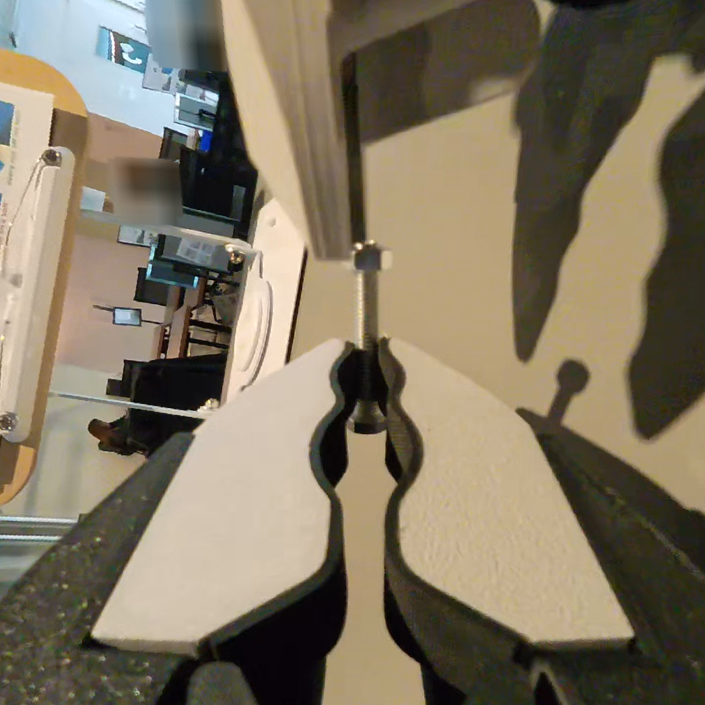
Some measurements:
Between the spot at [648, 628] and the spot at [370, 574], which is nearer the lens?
The spot at [648, 628]
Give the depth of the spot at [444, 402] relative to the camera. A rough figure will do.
10 centimetres
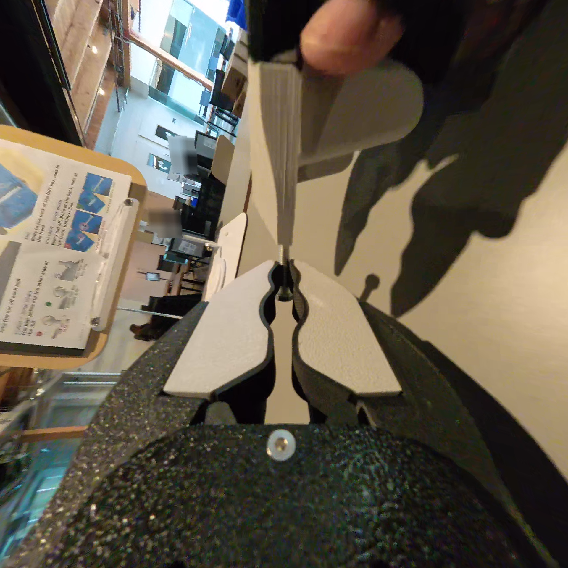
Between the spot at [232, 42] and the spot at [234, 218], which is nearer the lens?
The spot at [234, 218]
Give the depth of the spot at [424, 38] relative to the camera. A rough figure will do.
7 centimetres
